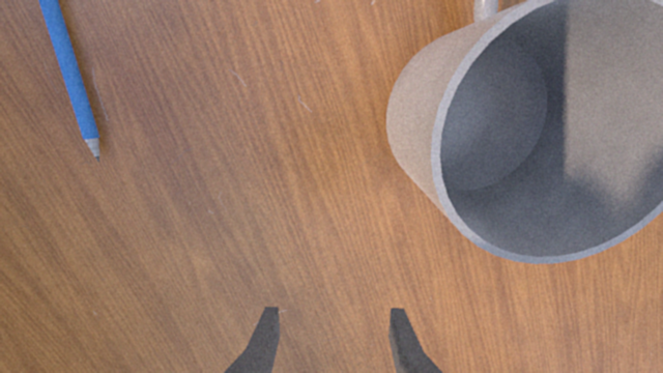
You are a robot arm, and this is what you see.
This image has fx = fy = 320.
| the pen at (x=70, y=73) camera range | 16.3 centimeters |
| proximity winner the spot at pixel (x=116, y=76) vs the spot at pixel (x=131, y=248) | the spot at pixel (x=116, y=76) |
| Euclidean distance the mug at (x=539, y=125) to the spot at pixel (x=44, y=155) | 28.4 centimeters |
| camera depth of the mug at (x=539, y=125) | 17.8 centimeters |
